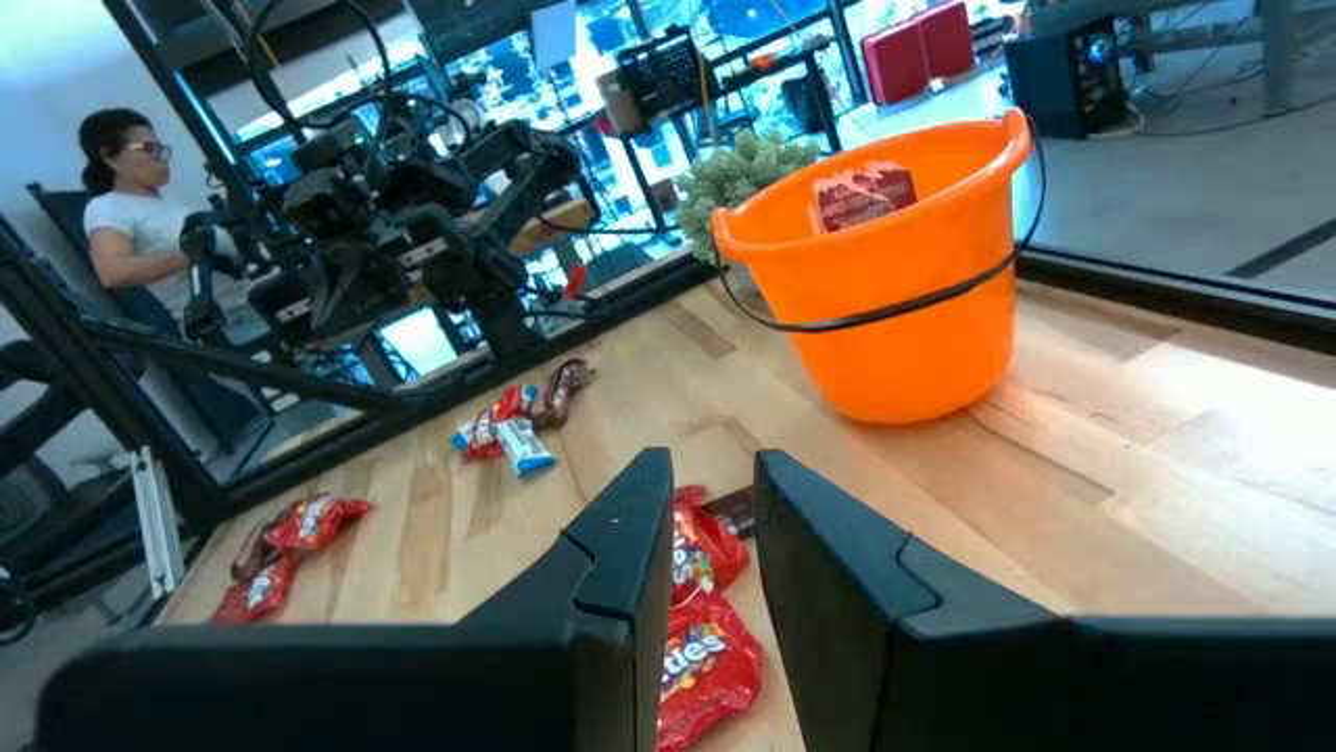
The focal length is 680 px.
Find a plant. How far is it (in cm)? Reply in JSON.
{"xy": [725, 178], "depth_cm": 59.8}
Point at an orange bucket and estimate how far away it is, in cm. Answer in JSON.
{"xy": [902, 368], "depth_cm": 35.4}
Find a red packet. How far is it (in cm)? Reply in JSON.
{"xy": [712, 650], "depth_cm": 29.6}
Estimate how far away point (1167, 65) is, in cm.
362.0
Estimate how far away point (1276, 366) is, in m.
0.317
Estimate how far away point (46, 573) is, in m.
0.725
